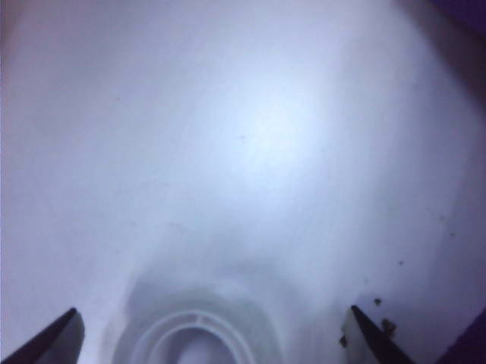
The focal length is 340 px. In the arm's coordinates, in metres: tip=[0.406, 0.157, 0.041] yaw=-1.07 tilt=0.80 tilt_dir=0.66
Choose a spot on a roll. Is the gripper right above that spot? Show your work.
Roll: pixel (199, 334)
Spot straight below the gripper: (223, 310)
Gap right in the image: about -0.007 m
Gap up in the image: about -0.007 m
Image right, in the arm's axes = (cos(yaw), sin(yaw)) = (cos(-1.07), sin(-1.07)) = (0.480, -0.877)
Image up, in the arm's axes = (-sin(yaw), cos(yaw)) = (0.877, 0.480)
Move = gap right * image right + gap up * image up = -0.007 * (0.480, -0.877) + (-0.007) * (0.877, 0.480) = (-0.009, 0.003) m
Target = tip + move = (0.406, 0.157) + (-0.009, 0.003) = (0.397, 0.160) m
Distance to move = sqrt((-0.009)^2 + 0.003^2) = 0.009 m
Lined up (within 0.02 m)? 0.009 < 0.02, so yes
